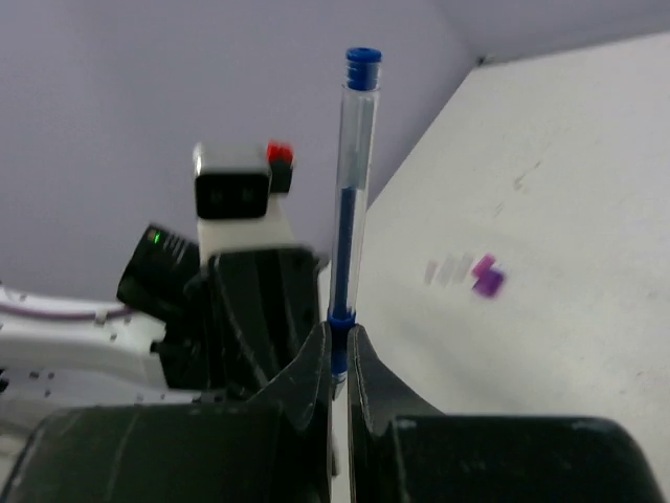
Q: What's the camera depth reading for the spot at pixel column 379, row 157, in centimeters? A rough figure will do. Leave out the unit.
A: 82
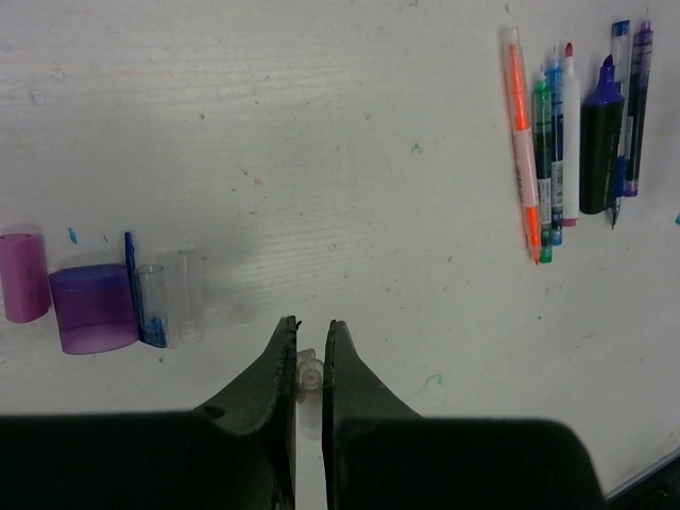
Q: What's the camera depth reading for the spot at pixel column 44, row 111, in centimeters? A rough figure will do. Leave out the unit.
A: 14
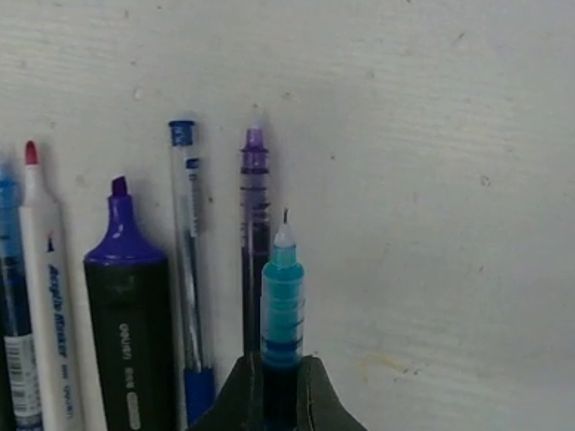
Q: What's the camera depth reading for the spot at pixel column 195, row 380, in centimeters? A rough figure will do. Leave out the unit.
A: 19
